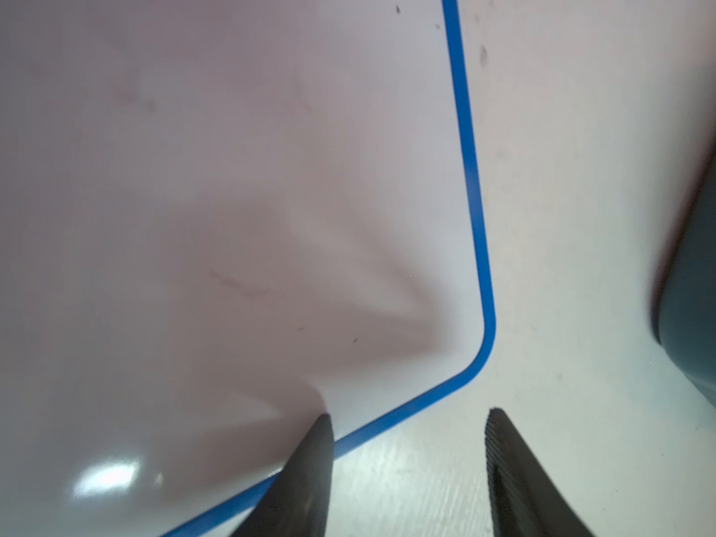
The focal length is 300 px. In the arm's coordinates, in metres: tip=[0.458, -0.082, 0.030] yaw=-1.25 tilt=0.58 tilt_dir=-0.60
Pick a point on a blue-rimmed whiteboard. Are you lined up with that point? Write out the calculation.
Blue-rimmed whiteboard: pixel (228, 271)
Going straight down, the gripper lands at: (379, 409)
Gap right in the picture ≈ -0.044 m
Gap up in the picture ≈ 0.051 m
Picture right, in the arm's axes = (cos(yaw), sin(yaw)) = (cos(-1.25), sin(-1.25)) = (0.315, -0.949)
Picture up, in the arm's axes = (-sin(yaw), cos(yaw)) = (0.949, 0.315)
Move = gap right × picture right + gap up × picture up = -0.044 × (0.315, -0.949) + 0.051 × (0.949, 0.315) = (0.035, 0.058) m
Target = tip + move = (0.458, -0.082) + (0.035, 0.058) = (0.493, -0.024) m
Distance to move = √(0.035² + 0.058²) = 0.068 m
Lined up (within 0.02 m)? 0.068 ≥ 0.02, so no
